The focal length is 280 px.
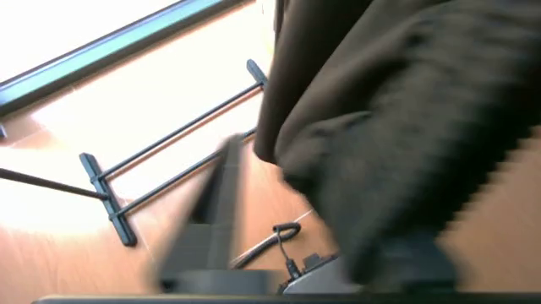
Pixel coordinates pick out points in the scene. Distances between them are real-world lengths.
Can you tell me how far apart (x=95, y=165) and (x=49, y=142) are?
0.212 m

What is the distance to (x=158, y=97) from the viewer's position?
115.0 cm

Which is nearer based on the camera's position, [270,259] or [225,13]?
[270,259]

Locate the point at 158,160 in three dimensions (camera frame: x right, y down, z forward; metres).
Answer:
(-0.436, 0.032, 1.091)

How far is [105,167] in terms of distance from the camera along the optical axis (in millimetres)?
1072

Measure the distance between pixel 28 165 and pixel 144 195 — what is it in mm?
463

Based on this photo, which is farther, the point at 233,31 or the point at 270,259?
the point at 233,31

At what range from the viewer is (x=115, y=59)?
1.155 metres

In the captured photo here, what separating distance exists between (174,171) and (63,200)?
416 mm

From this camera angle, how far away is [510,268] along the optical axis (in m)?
0.983

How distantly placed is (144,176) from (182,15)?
0.698m

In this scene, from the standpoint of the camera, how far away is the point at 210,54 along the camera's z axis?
47.66 inches

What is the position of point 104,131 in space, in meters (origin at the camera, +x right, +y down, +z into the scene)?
(-0.659, -0.087, 1.102)

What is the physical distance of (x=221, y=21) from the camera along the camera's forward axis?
125.0 cm

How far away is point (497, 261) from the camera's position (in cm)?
99.8

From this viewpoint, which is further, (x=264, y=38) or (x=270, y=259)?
(x=264, y=38)

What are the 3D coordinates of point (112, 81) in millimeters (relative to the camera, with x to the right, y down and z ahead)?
(-653, -300, 1150)

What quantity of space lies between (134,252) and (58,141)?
0.536 metres

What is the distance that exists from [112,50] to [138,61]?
0.100 meters

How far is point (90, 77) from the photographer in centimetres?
114.7

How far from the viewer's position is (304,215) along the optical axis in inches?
41.70
